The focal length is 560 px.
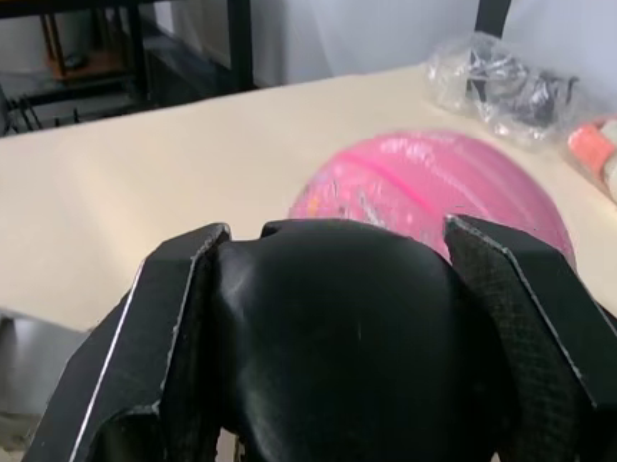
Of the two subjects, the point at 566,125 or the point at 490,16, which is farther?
the point at 490,16

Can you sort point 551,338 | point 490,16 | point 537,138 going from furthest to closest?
point 490,16
point 537,138
point 551,338

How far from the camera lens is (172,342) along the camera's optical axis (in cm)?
6.4

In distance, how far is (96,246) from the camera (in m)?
0.502

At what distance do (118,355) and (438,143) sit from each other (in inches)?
10.26

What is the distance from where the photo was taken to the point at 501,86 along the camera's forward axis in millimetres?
703

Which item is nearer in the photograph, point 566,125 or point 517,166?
point 517,166

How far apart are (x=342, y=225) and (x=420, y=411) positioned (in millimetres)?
31

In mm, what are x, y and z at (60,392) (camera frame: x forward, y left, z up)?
(61, 27, -18)

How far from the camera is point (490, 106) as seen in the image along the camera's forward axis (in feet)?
2.309

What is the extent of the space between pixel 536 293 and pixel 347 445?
0.094ft

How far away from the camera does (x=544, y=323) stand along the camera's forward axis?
0.066 meters

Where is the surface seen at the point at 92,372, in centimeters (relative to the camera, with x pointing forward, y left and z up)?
(6.2, 2.4, -1.6)

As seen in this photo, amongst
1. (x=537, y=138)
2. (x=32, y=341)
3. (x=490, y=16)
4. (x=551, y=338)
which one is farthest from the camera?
(x=490, y=16)

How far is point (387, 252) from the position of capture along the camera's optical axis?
83 mm

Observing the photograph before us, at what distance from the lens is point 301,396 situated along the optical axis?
67 millimetres

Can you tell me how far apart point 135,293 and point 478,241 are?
4.9cm

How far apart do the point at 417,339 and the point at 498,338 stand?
1.3cm

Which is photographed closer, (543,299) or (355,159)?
(543,299)

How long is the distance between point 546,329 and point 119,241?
1.597ft

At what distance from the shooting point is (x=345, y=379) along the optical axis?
6.8cm

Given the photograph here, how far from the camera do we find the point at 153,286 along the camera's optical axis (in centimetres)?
7.2

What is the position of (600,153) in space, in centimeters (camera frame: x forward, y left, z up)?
(57.4, -29.3, 7.8)
